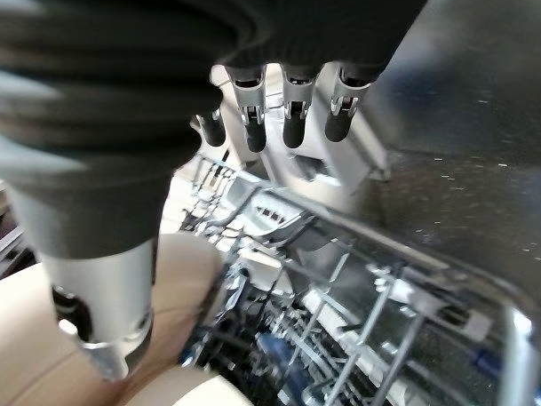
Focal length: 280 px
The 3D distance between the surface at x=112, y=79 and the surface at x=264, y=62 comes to 0.043 m.
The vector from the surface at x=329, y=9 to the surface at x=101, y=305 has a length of 0.083 m.
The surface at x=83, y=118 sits 0.043 m from the camera.
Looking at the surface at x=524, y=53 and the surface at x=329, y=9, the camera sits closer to the surface at x=329, y=9.
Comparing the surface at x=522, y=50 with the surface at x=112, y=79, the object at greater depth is the surface at x=522, y=50.
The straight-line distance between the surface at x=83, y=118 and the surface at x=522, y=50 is 0.191 m.
